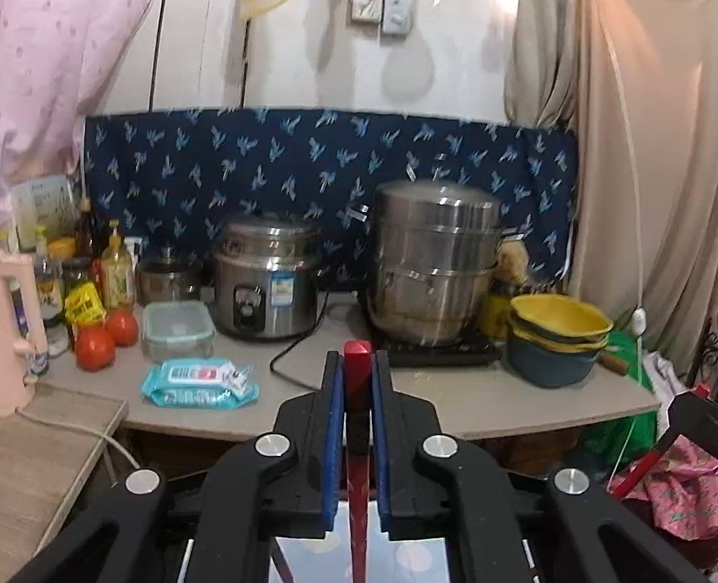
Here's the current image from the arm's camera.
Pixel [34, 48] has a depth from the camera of sixty-three centimetres.
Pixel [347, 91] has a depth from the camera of one hundred thirteen centimetres.
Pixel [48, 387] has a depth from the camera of fifty-eight centimetres.
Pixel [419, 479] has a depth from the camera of seven centimetres.
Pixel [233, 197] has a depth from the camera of one hundred nine centimetres.
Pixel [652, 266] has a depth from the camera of one hundred eleven centimetres.
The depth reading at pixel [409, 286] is eighty-four centimetres.
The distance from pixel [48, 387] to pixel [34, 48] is seventy-three centimetres.
